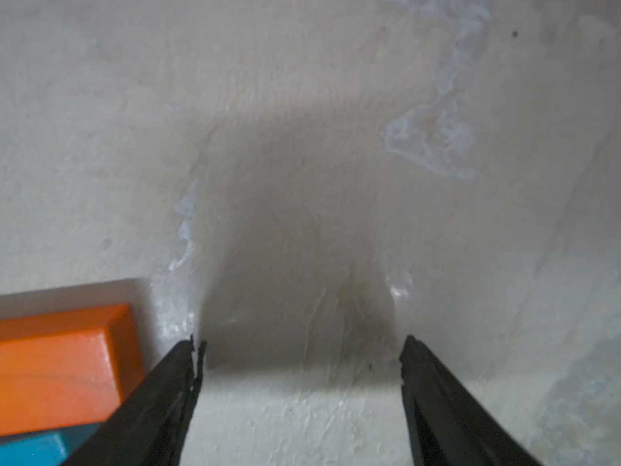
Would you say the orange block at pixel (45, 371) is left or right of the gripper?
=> left
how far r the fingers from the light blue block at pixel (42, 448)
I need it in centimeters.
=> 8.2 cm
